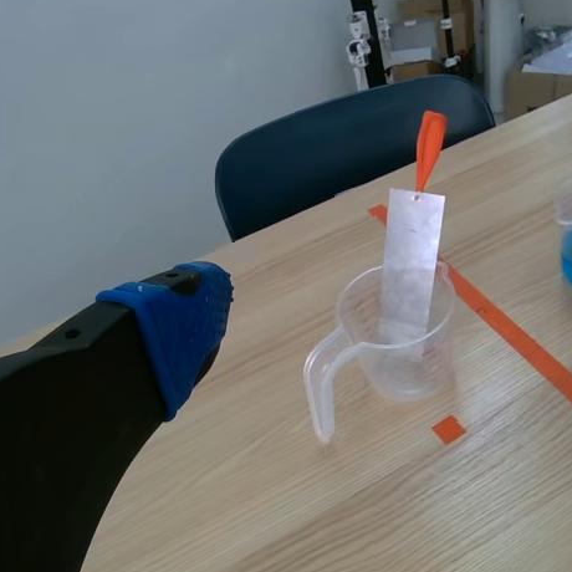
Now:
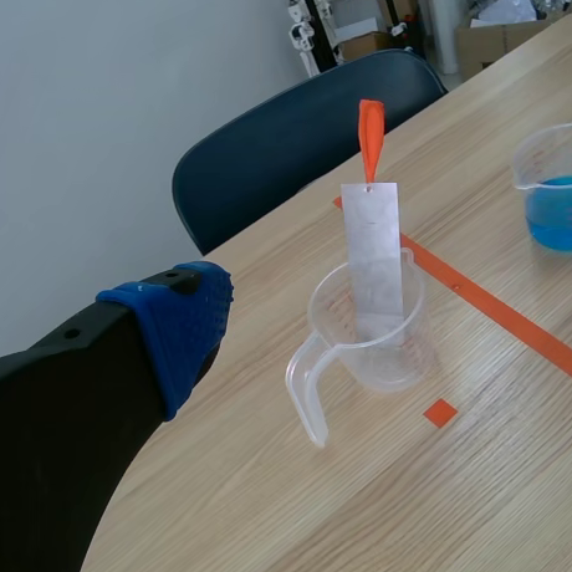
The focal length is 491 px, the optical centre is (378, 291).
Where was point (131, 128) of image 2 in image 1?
[181, 111]
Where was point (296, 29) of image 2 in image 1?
[354, 44]
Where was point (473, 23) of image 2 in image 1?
[525, 67]
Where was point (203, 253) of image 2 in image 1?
[233, 239]
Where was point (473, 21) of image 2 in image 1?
[525, 66]
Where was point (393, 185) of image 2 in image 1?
[441, 198]
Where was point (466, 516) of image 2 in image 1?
[461, 536]
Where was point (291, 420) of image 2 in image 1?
[298, 413]
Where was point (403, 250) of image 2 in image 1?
[439, 263]
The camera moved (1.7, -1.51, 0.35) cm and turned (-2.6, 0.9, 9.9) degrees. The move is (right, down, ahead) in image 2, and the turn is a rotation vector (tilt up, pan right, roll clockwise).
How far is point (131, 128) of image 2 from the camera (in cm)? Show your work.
Same point in image 1: (181, 111)
Lens distortion: small
Corrected for the turn = (181, 111) rotated by (2.6, -0.9, -9.9) degrees = (138, 122)
Parallax in x = 138 - 131 = 7 px, too small to triangulate
Depth ≈ 120.7 cm
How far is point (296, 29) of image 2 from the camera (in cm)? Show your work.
Same point in image 1: (354, 44)
Lens distortion: small
Corrected for the turn = (354, 44) rotated by (2.6, -0.9, -9.9) degrees = (300, 24)
Parallax in y = 24 - 29 = -5 px, too small to triangulate
Depth ≈ 173.9 cm
